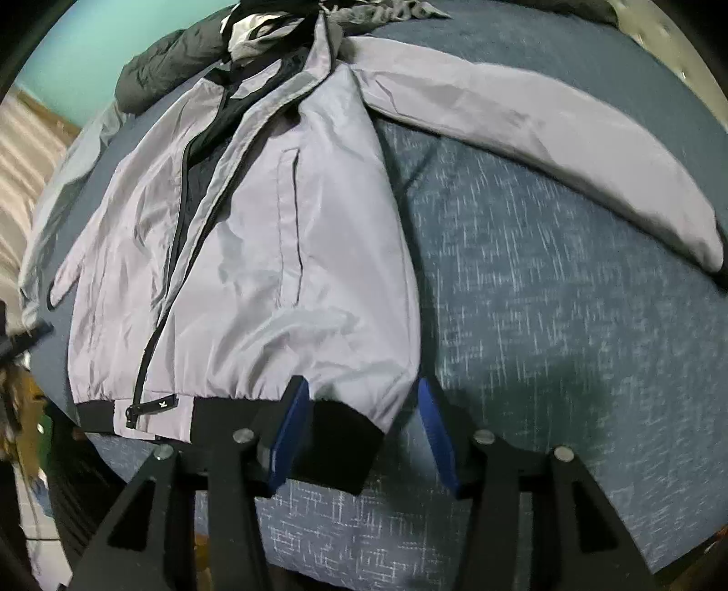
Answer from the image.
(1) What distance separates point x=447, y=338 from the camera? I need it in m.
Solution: 0.155 m.
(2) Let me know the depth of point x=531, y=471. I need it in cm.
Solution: 6.2 cm.
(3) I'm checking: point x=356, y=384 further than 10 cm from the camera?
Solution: Yes.
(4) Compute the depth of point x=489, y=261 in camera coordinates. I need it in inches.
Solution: 6.4 in.
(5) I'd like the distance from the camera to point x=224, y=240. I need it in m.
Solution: 0.215 m.
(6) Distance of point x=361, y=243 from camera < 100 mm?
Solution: No.
